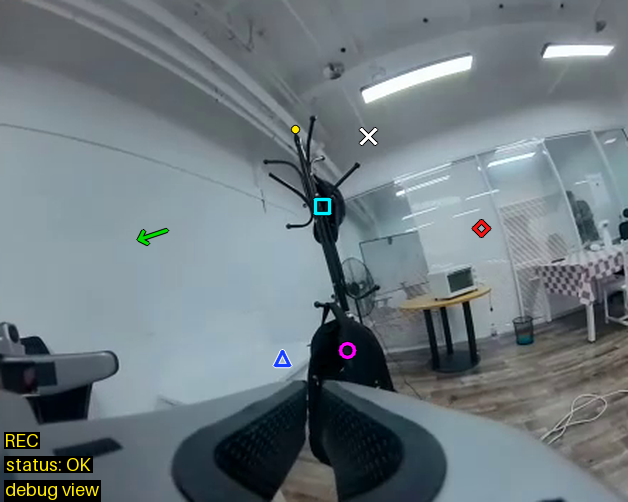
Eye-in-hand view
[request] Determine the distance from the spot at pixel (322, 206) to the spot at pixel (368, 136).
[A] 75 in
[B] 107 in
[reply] B
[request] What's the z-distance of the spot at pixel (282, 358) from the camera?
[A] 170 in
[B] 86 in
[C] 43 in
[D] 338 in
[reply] C
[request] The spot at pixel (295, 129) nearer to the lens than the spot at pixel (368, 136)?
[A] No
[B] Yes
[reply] B
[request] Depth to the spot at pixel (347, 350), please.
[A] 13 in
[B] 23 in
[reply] B
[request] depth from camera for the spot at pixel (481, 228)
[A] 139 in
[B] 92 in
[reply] B
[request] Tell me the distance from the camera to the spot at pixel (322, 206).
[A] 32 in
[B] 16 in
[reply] A
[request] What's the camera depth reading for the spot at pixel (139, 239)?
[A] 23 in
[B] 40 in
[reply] B
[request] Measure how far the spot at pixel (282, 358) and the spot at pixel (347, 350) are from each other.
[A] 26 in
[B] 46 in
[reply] A
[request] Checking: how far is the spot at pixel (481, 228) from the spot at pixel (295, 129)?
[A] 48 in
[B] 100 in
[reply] B
